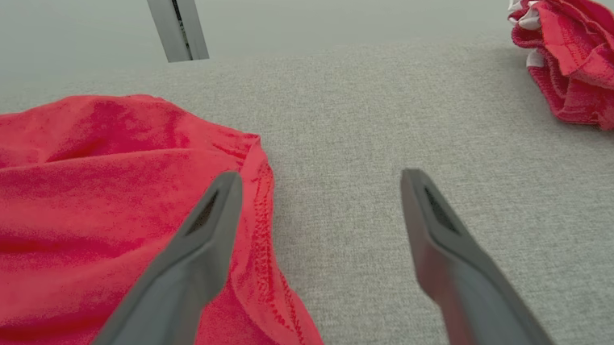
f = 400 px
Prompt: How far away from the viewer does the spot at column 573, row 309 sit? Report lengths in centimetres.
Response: 16.7 centimetres from the camera.

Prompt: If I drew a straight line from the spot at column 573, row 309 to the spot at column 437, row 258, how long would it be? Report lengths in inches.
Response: I get 5.0 inches.

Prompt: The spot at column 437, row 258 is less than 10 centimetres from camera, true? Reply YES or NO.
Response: YES.

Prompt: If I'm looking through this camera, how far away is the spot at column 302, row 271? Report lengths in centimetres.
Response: 18.9 centimetres or so.

